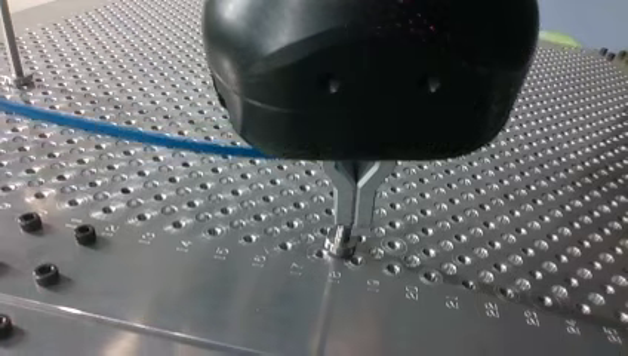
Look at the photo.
Tell me how far into the scene the spot at pixel (160,309) sits, measured from the camera. Answer in centimeters. Number only.
20.0
How far from the camera would you say the small metal stud at (339,241) is? Answer in centimeters. Number only.
24.5
Which of the spot at pixel (83,89) and the spot at pixel (104,307) is the camera farther from?
spot at pixel (83,89)
